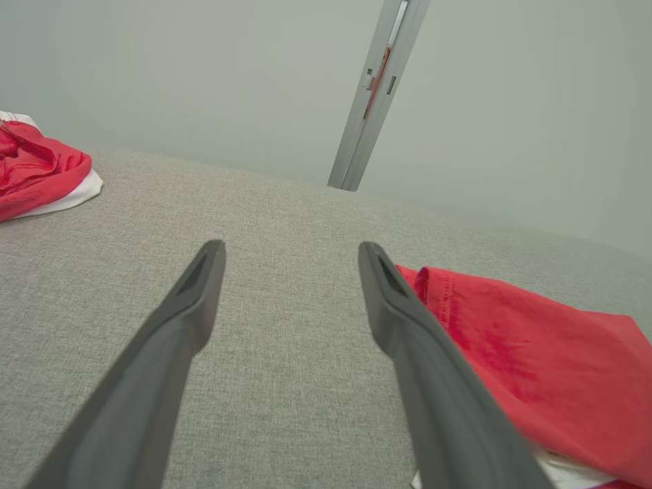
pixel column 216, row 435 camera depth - 17.2cm
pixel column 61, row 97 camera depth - 60.3cm
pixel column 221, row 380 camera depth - 19.4cm
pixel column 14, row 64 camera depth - 55.5cm
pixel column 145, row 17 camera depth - 55.3cm
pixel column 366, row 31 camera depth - 62.5cm
